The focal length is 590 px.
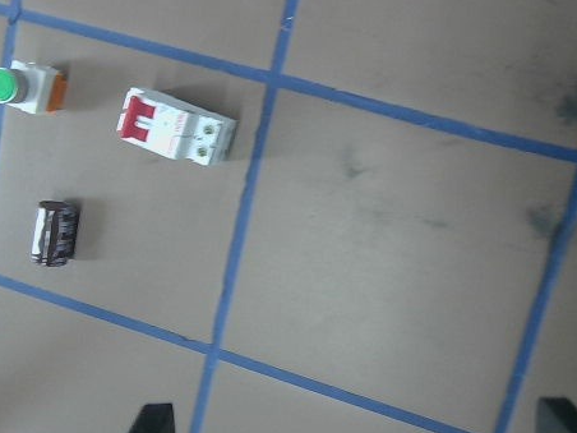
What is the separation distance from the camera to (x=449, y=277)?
0.46 metres

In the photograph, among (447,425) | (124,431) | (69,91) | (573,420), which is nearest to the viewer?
(573,420)

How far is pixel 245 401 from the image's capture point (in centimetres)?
51.7

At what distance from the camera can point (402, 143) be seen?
0.45 meters

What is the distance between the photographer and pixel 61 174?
0.53 m

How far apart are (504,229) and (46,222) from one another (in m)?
0.37

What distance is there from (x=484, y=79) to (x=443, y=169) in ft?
0.24

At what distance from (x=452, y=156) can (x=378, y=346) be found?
0.539 ft

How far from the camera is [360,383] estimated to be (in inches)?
19.28

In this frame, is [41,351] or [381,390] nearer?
[381,390]

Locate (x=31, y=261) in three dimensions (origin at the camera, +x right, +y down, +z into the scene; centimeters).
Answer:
(-23.3, 4.0, 54.5)

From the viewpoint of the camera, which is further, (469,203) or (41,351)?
(41,351)

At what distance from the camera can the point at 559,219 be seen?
0.43 m

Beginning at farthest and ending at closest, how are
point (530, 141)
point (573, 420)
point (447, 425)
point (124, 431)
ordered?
point (124, 431) > point (447, 425) > point (530, 141) > point (573, 420)

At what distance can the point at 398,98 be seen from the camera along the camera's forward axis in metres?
0.45

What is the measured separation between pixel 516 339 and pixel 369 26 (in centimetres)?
26.6

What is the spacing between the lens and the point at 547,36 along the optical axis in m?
0.42

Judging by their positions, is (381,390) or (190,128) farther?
(381,390)

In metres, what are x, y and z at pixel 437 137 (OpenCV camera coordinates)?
(0.114, -0.060, 0.446)

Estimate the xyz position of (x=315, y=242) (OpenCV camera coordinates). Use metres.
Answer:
(0.022, 0.021, 0.480)

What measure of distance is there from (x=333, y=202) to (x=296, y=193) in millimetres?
31

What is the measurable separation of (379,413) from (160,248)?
0.756 feet

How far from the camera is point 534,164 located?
432 millimetres
